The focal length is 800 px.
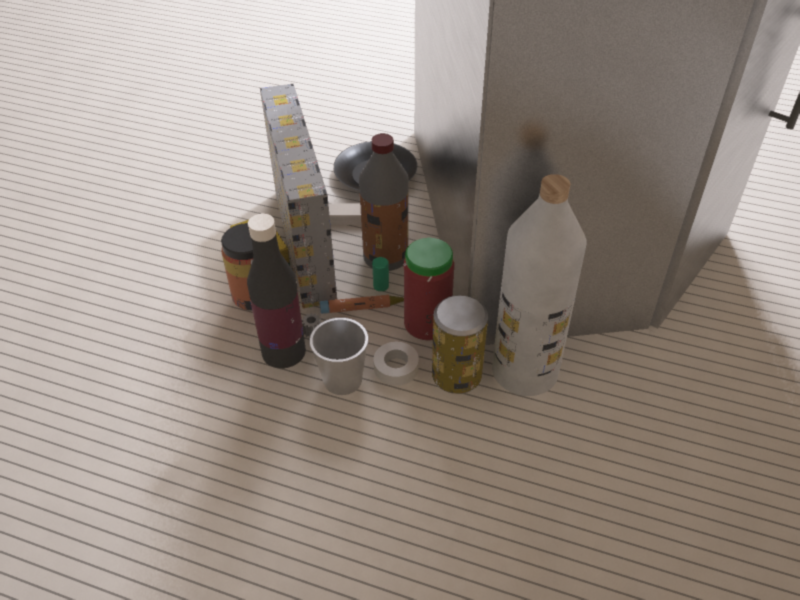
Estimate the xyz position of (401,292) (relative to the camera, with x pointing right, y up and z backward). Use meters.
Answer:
(0.002, 0.011, -1.170)

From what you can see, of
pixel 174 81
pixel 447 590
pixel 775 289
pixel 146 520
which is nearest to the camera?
pixel 447 590

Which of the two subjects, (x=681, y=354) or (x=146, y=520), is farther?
(x=681, y=354)

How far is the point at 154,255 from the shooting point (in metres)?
1.229

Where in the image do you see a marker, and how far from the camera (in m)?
(359, 303), 1.134 m

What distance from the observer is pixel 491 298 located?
1.033m

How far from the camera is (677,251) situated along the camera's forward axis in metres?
1.014

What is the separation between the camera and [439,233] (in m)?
1.238

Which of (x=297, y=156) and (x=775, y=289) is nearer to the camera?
(x=297, y=156)

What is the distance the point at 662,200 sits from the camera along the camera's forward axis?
3.107 feet

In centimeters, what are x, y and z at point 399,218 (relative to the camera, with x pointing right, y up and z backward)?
(-0.1, 11.5, -113.6)

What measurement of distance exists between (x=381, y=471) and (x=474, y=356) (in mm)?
179

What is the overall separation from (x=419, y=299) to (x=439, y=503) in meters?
0.262

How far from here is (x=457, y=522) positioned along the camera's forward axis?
36.07 inches

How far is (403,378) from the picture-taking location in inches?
41.11

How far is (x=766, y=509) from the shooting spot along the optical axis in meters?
0.924

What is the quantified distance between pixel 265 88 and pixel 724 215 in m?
0.688

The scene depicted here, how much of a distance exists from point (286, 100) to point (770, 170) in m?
0.819
